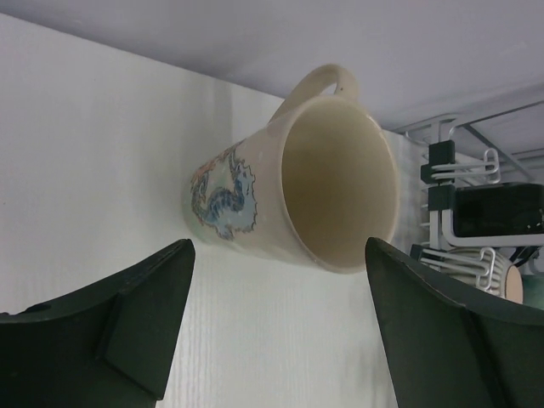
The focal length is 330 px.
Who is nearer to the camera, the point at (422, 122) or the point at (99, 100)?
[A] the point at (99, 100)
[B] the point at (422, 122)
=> [A] the point at (99, 100)
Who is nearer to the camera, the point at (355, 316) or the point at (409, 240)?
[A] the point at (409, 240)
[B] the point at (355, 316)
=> [B] the point at (355, 316)
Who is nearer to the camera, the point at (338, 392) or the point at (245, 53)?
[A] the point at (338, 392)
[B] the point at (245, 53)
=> [B] the point at (245, 53)
